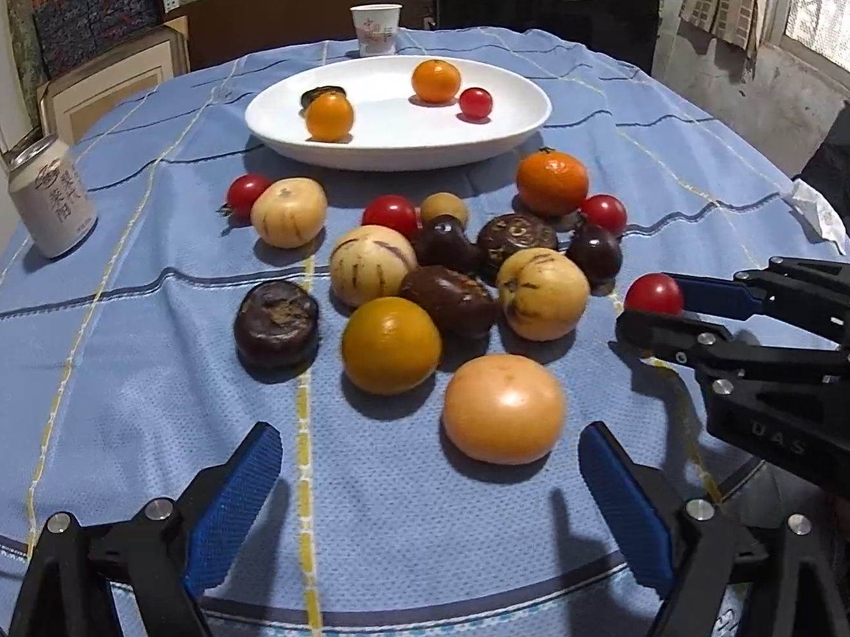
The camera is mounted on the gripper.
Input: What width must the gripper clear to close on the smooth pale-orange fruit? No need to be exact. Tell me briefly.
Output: 43 mm, roughly.
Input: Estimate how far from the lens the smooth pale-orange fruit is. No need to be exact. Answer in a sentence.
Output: I'd estimate 125 mm.
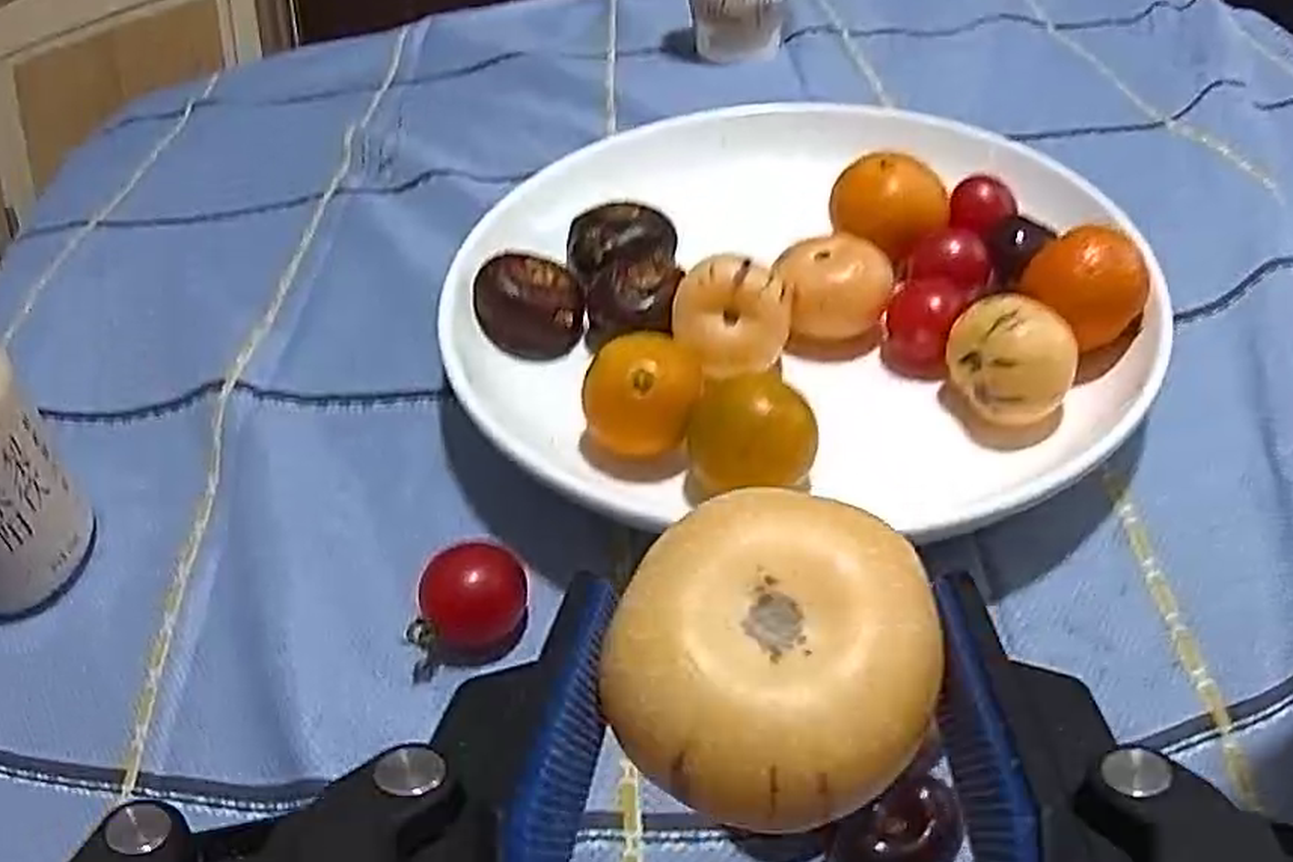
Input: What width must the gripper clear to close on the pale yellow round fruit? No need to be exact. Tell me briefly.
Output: 40 mm, roughly.
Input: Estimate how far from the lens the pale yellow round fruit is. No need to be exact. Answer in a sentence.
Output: I'd estimate 100 mm.
